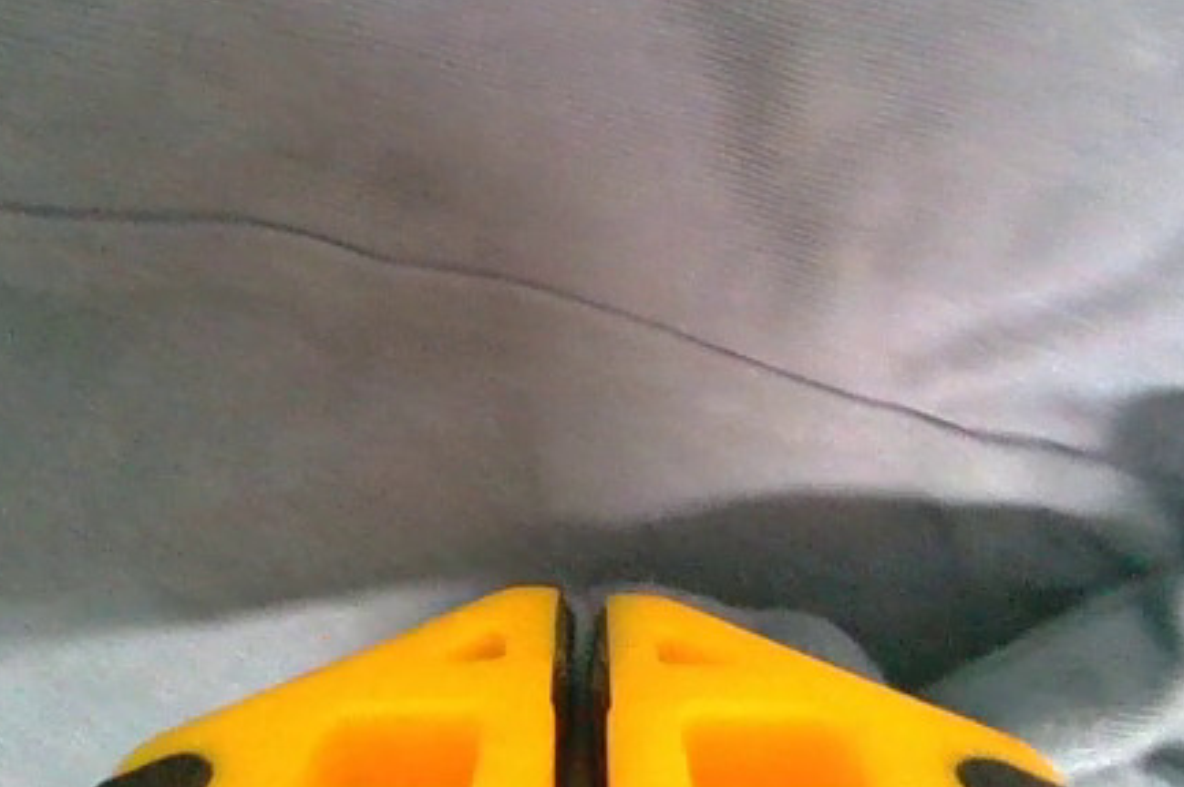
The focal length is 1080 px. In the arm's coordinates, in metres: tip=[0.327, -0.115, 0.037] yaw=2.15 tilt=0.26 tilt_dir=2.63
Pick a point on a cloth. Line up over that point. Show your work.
Cloth: at (403, 102)
Spot straight below the gripper: (541, 522)
Error right in the picture ≈ -0.012 m
Error up in the picture ≈ 0.045 m
Picture right, in the arm's axes = (cos(yaw), sin(yaw)) = (cos(2.15), sin(2.15)) = (-0.547, 0.837)
Picture up, in the arm's axes = (-sin(yaw), cos(yaw)) = (-0.837, -0.547)
Move = error right × picture right + error up × picture up = -0.012 × (-0.547, 0.837) + 0.045 × (-0.837, -0.547) = (-0.031, -0.035) m
New position = tip + move = (0.327, -0.115) + (-0.031, -0.035) = (0.296, -0.150) m
Distance to move = √((-0.031)² + (-0.035)²) = 0.047 m
Lined up to begin with (within 0.02 m)? 0.047 ≥ 0.02, so no
